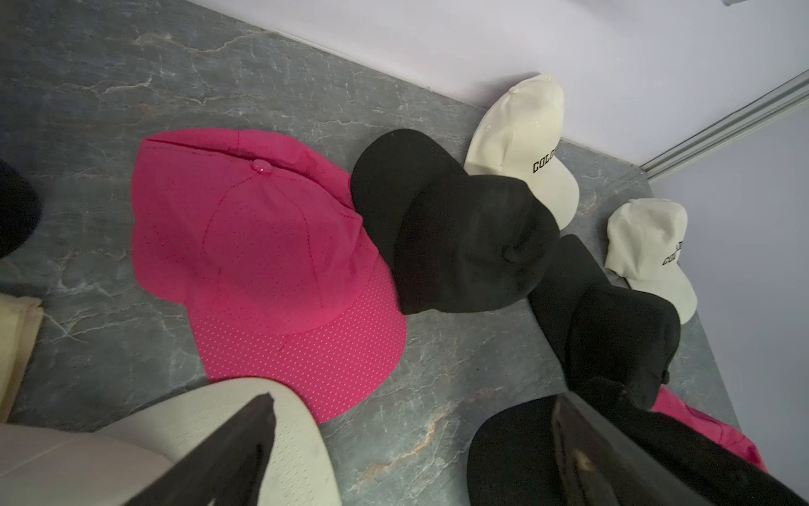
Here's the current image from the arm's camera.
Give the distance from the end effector fingertips to the pink cap at [254, 246]. (in millimeters) Roughly is fine. Leave out the unit.
180

